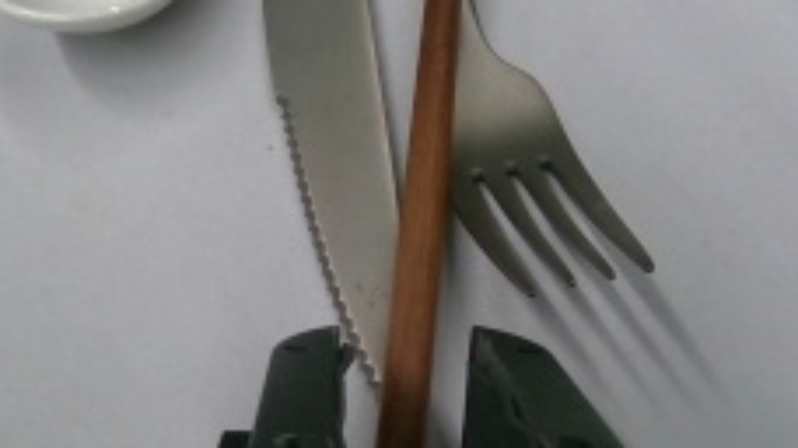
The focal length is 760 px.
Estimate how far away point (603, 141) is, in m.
0.136
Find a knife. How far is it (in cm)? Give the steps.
Pixel: (316, 5)
Opposite edges: (290, 155), (387, 141)
Size in the image = sqrt((387 - 290)**2 + (155 - 141)**2) = 98 px
Real size ~ 1.8 cm
Depth = focal length * real size / size in the image = 760 * 1.8 / 98 = 14.0 cm
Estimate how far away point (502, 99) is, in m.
0.138
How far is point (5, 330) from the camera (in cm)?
13.6
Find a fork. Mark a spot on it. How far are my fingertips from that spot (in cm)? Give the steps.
Where the fingertips would meet: pixel (388, 377), depth ~ 11.2 cm
Fork: pixel (512, 145), depth ~ 13.5 cm
Forward = object depth - fingertip depth = 13.5 - 11.2 = 2.3 cm
Right of the fingertips ~ 2.4 cm
Down from the fingertips ~ -4.0 cm
Distance = sqrt(forward**2 + right**2 + down**2) = sqrt(2.3**2 + 2.4**2 + (-4.0)**2) = 5.2 cm
